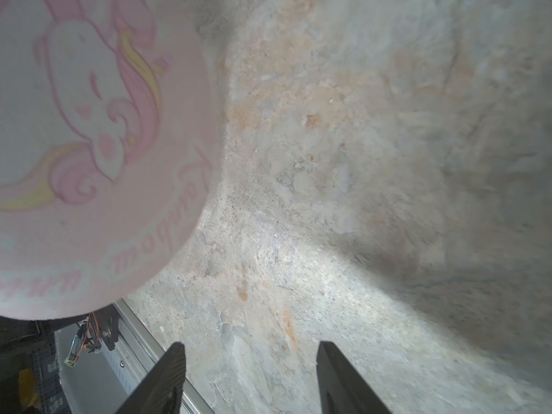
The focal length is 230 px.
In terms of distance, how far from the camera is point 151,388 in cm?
6.3

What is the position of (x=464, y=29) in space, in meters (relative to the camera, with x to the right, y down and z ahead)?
(0.071, -0.063, 0.099)

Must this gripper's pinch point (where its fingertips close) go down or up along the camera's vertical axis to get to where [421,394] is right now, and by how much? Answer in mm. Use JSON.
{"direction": "down", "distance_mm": 32}

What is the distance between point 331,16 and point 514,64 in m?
0.077

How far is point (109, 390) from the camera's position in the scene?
374 mm

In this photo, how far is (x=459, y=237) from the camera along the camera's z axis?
4.17 inches

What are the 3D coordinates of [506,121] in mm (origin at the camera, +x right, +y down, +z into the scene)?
(83, -29, 96)

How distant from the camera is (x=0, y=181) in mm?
86

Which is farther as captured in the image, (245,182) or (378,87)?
(245,182)

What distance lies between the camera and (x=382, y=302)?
0.409 feet

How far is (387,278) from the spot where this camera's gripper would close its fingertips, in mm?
74

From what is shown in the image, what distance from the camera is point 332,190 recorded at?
133 mm

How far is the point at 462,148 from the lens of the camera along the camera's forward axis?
10.3 cm

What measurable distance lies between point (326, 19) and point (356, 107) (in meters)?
0.046

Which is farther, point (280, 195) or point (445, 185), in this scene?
point (280, 195)

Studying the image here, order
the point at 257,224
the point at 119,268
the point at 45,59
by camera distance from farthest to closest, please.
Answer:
the point at 257,224
the point at 119,268
the point at 45,59

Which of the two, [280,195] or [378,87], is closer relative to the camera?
[378,87]

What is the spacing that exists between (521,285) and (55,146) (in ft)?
0.658

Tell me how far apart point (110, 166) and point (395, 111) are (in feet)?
0.461

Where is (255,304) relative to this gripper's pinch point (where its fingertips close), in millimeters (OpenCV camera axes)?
(-7, 15, 79)

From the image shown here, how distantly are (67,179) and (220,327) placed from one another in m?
0.156

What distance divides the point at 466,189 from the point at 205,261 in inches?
7.00

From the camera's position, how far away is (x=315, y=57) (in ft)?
0.427

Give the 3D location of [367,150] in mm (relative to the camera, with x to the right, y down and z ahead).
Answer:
(44, -25, 121)

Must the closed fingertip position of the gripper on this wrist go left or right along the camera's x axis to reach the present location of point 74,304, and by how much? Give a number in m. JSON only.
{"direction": "left", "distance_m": 0.099}

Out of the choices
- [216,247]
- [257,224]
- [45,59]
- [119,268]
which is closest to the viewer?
[45,59]

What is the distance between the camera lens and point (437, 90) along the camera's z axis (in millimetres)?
105
